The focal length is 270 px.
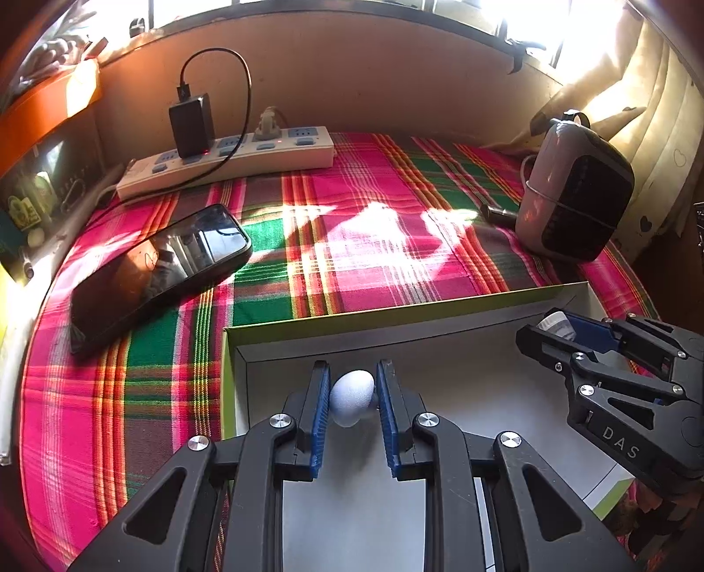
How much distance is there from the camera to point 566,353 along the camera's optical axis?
0.109 metres

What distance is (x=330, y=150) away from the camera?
0.246 m

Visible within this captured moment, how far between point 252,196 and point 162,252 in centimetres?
9.9

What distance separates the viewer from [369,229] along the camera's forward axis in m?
0.202

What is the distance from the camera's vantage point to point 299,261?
0.177 m

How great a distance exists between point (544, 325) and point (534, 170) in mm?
136

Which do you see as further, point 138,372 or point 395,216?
point 395,216

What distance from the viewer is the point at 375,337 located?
0.135m

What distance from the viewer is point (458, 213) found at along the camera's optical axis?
9.24 inches

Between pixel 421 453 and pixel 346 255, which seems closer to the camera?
pixel 421 453

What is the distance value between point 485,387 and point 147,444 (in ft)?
0.620

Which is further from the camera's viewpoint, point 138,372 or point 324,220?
point 324,220

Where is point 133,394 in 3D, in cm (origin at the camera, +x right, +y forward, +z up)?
(-12.5, 11.1, -5.5)

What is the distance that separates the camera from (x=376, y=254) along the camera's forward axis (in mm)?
187

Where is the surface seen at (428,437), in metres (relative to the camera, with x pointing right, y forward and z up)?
(0.023, 0.072, -0.041)

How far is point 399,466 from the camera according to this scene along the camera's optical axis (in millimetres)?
65

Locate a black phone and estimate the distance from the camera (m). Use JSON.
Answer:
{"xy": [159, 273], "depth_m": 0.150}

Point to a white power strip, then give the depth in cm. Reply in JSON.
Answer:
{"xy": [232, 164], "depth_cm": 23.0}

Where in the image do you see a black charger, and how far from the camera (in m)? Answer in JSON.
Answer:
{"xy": [192, 126], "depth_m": 0.198}

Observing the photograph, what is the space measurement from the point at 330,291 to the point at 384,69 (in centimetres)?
35.8

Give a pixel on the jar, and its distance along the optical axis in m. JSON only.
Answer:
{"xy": [558, 324], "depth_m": 0.127}
